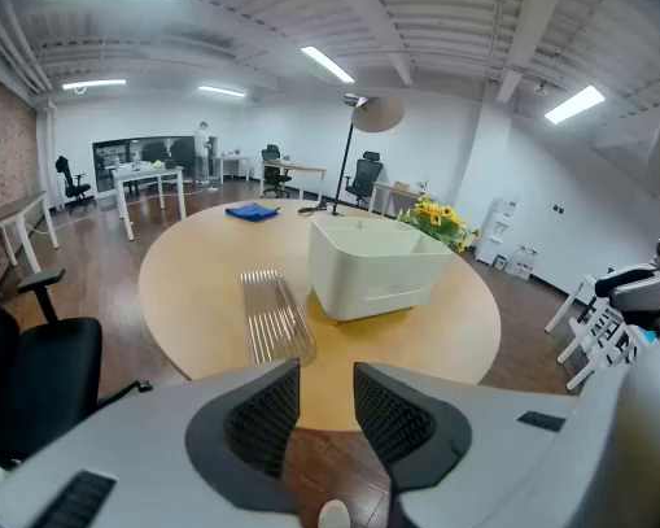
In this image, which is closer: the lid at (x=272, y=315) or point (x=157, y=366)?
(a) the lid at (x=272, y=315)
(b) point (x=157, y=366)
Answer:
a
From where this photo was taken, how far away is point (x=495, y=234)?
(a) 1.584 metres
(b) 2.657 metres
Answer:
b
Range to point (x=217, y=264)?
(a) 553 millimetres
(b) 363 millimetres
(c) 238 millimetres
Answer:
b
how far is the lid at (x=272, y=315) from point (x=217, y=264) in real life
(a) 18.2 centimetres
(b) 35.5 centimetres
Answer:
a
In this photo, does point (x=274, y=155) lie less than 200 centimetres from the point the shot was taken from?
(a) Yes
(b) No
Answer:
b
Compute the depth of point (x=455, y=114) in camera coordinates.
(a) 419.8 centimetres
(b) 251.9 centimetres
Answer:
b
